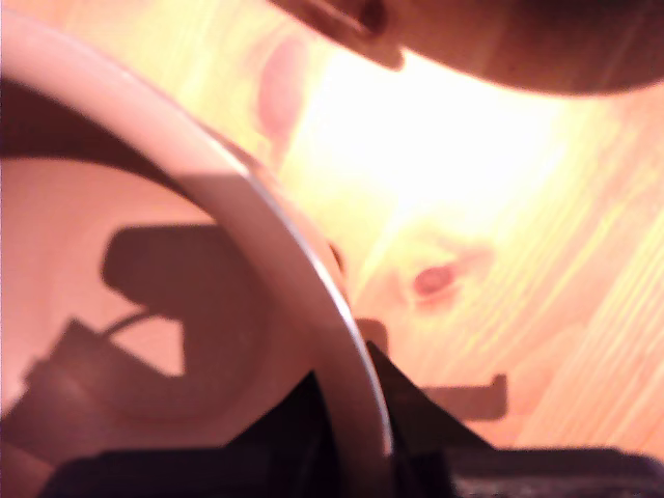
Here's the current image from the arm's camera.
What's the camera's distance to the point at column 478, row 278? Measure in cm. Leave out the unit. 19.0
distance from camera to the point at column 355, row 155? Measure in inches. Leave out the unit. 7.1
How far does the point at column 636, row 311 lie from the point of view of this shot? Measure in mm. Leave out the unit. 194
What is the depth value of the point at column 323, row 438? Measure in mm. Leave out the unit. 88
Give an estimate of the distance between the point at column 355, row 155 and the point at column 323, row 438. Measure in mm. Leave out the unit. 117
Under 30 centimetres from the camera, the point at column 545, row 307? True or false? true
